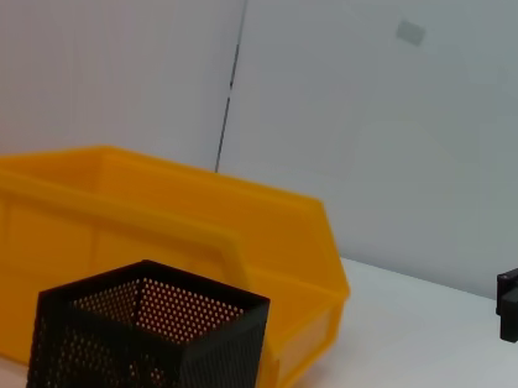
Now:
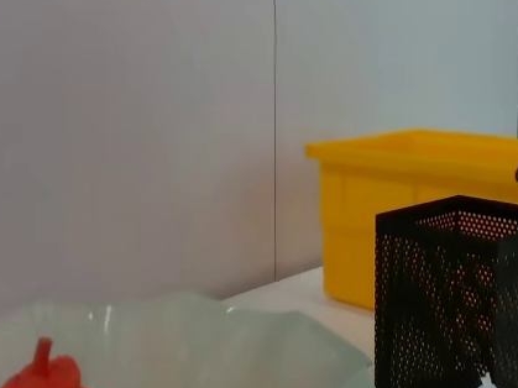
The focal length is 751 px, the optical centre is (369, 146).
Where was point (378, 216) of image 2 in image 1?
[43, 293]
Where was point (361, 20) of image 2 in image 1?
[60, 9]
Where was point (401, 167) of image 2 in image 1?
[83, 207]
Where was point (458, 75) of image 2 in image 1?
[167, 83]
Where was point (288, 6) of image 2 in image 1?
out of view
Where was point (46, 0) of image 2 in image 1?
out of view
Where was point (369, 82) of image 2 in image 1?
[60, 81]
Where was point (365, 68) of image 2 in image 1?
[57, 65]
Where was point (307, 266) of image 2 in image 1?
out of view
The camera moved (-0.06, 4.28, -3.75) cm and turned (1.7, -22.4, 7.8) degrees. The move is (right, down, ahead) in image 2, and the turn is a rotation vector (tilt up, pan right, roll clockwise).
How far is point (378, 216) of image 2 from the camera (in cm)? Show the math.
Match in image 1: (43, 293)
Lens distortion: small
Corrected for the turn = (43, 293) rotated by (-1.7, 22.4, -7.8) degrees = (375, 325)
Shift in y = 325 - 216 = 109 px
Pixels from centre = 325 - 146 = 179 px
Depth = (focal length * move down - pixels from centre * move ahead) / shift = (751 * 4.28 - 179 * (-3.75)) / 109 = (3214.28 - (-671.25)) / 109 = 3885.53 / 109 = 35.6 cm
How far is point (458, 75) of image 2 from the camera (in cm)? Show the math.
Match in image 1: (167, 83)
Lens distortion: small
Corrected for the turn = (167, 83) rotated by (-1.7, 22.4, -7.8) degrees = (460, 114)
Shift in y = 114 - 75 = 39 px
Pixels from centre = 114 - 146 = -32 px
Depth = (focal length * move down - pixels from centre * move ahead) / shift = (751 * 4.28 - (-32) * (-3.75)) / 39 = (3214.28 - 120) / 39 = 3094.28 / 39 = 79.3 cm
